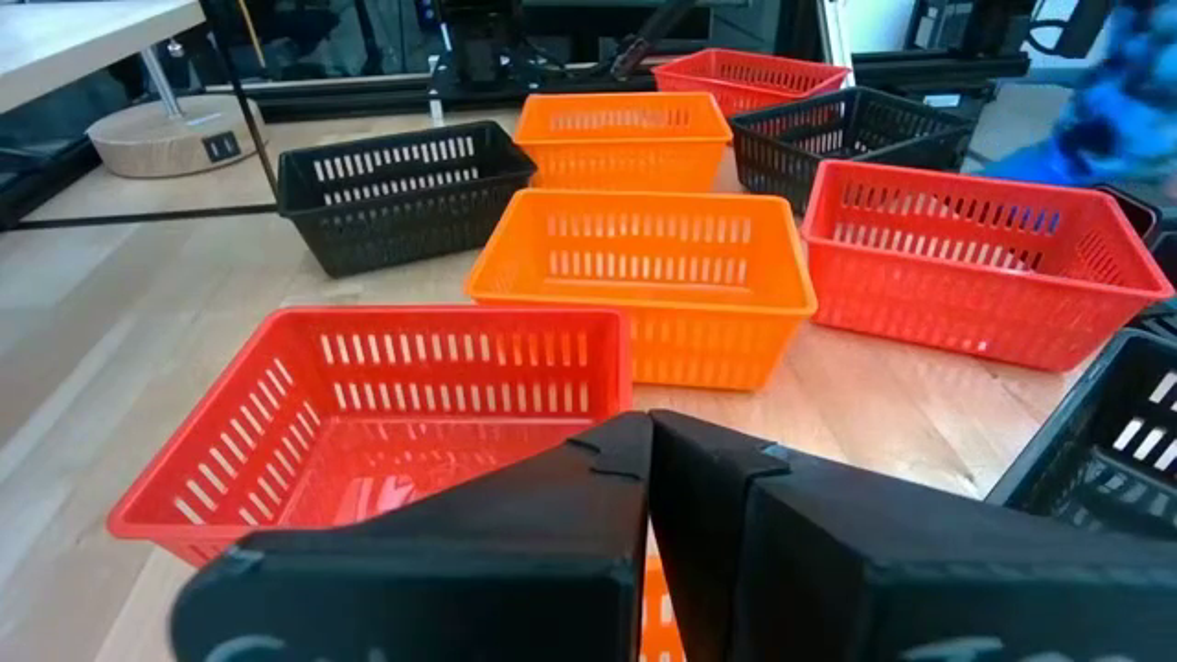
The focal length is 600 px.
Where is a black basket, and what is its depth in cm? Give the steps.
Pixel: (394, 201)
Endpoints: (287, 218), (527, 180)
Size in the image = √((527 − 287)² + (218 − 180)²) = 243 px
True size ≈ 14.5 cm
Distance = focal length × true size ÷ size in the image = 600 × 14.5 ÷ 243 = 35.8 cm
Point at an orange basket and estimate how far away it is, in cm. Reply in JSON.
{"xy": [685, 258], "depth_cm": 36.1}
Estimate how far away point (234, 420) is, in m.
0.230
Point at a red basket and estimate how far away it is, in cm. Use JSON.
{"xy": [949, 287], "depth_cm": 28.4}
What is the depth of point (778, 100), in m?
0.501
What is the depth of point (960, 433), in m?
0.284
